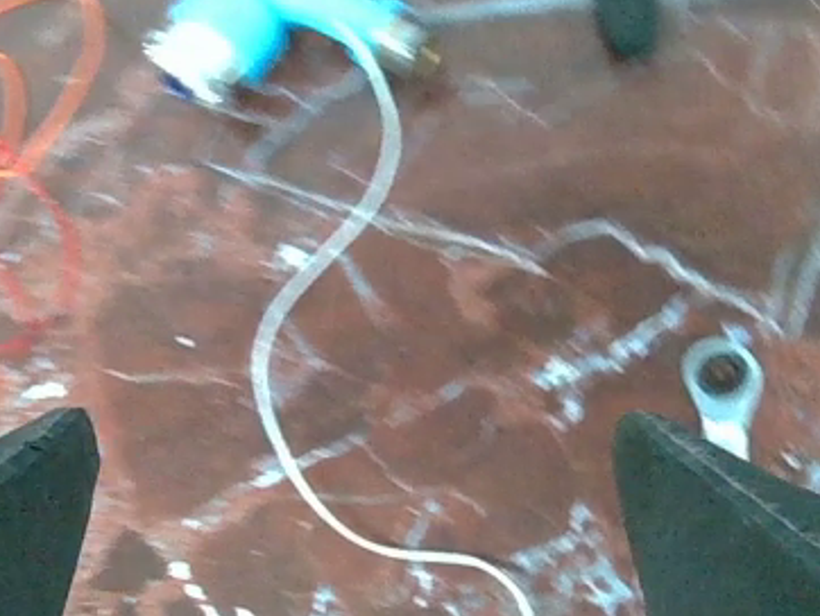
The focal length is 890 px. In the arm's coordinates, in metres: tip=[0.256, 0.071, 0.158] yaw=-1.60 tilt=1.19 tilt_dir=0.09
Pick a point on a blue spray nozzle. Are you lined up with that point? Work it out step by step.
Blue spray nozzle: pixel (225, 35)
Where the gripper would land if lowered vertically: (475, 505)
Gap right in the image ≈ -0.079 m
Gap up in the image ≈ 0.166 m
Image right, in the arm's axes = (cos(yaw), sin(yaw)) = (cos(-1.60), sin(-1.60)) = (-0.029, -1.000)
Image up, in the arm's axes = (-sin(yaw), cos(yaw)) = (1.000, -0.029)
Move = gap right · image right + gap up · image up = -0.079 · (-0.029, -1.000) + 0.166 · (1.000, -0.029) = (0.168, 0.074) m
Target = tip + move = (0.256, 0.071) + (0.168, 0.074) = (0.424, 0.145) m
Length of the move = √(0.168² + 0.074²) = 0.184 m
Lined up (within 0.02 m)? 0.184 ≥ 0.02, so no
